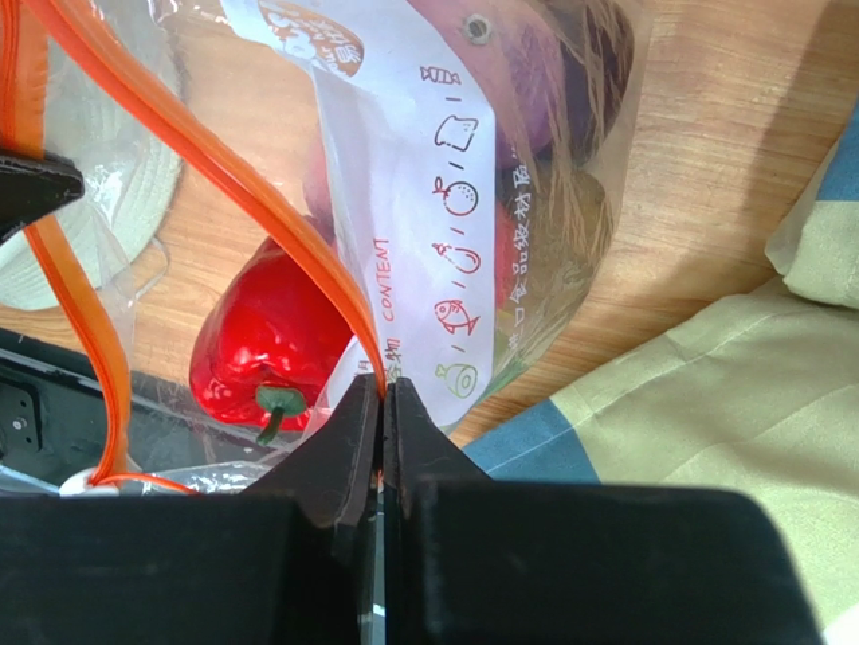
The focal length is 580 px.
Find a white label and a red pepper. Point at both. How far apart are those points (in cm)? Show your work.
White label: at (404, 108), depth ≈ 13.2 cm
Red pepper: at (273, 339), depth ≈ 20.9 cm
Difference across the image ≈ 7.1 cm
Depth difference = 20.9 - 13.2 = 7.7 cm
Total distance = √(difference across the image² + depth difference²) = √(7.1² + 7.7²) = 10.5 cm
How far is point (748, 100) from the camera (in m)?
0.277
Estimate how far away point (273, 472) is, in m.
0.086
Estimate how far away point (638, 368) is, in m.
0.294
